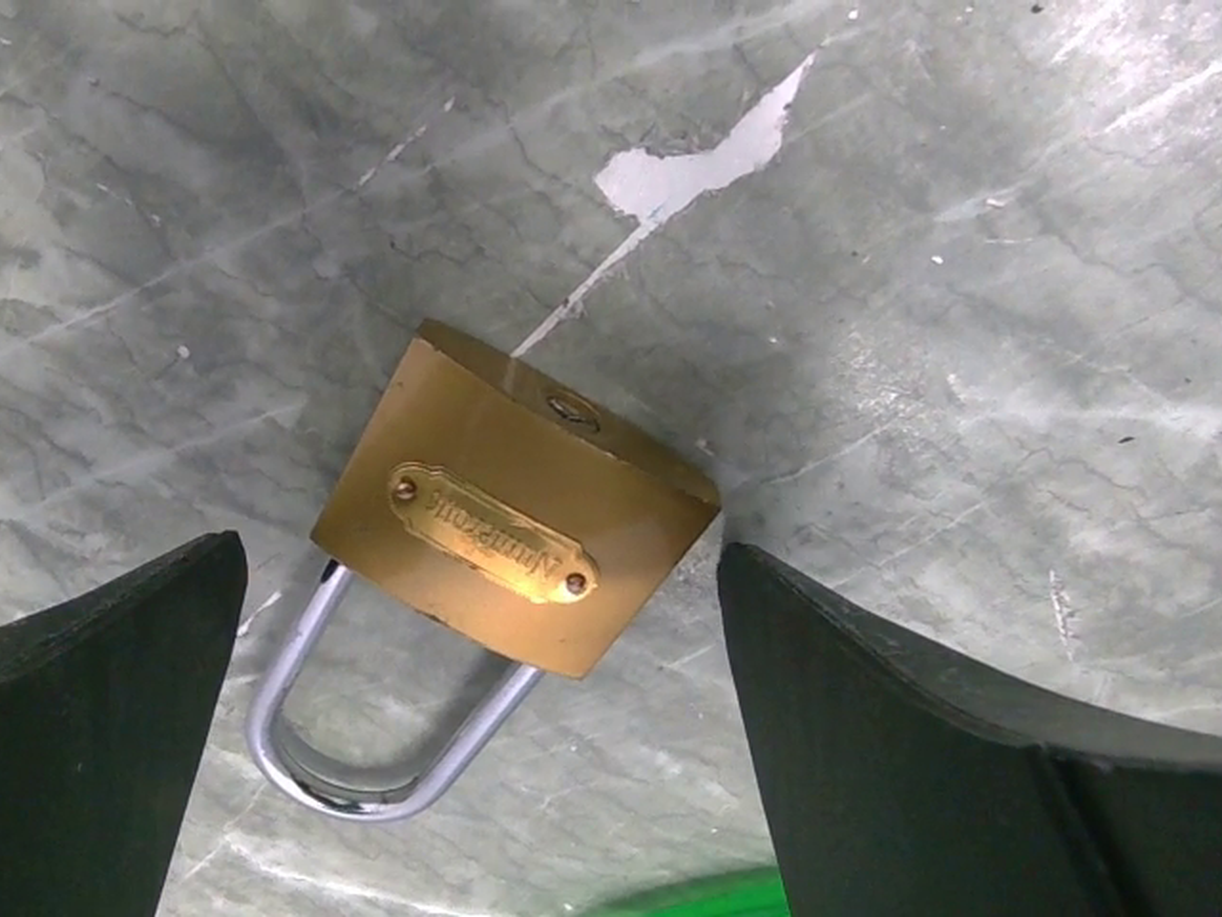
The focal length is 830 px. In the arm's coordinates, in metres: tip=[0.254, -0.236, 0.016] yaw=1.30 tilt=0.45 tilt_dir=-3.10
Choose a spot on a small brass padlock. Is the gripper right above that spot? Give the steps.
Small brass padlock: at (514, 511)
Going straight down, the gripper lands at: (481, 560)
Offset right in the picture ≈ 0.007 m
Offset up in the picture ≈ 0.015 m
Picture right, in the arm's axes = (cos(yaw), sin(yaw)) = (cos(1.30), sin(1.30)) = (0.267, 0.964)
Picture up, in the arm's axes = (-sin(yaw), cos(yaw)) = (-0.964, 0.267)
Move = offset right × picture right + offset up × picture up = 0.007 × (0.267, 0.964) + 0.015 × (-0.964, 0.267) = (-0.013, 0.011) m
Target = tip + move = (0.254, -0.236) + (-0.013, 0.011) = (0.241, -0.225) m
Length of the move = √((-0.013)² + 0.011²) = 0.017 m
Lined up (within 0.02 m)? 0.017 < 0.02, so yes
